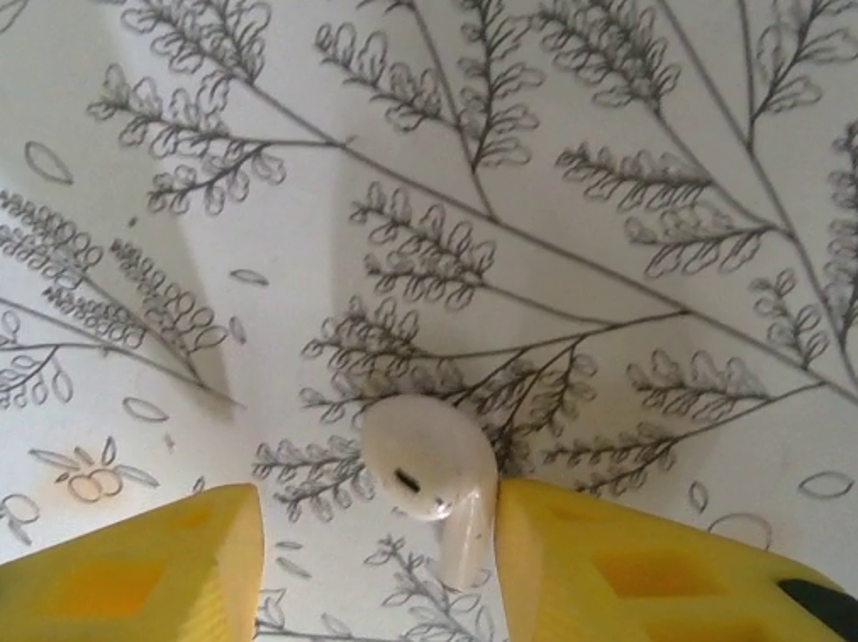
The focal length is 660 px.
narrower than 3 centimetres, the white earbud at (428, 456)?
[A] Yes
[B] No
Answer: A
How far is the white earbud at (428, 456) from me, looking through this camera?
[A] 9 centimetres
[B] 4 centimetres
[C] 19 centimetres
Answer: A
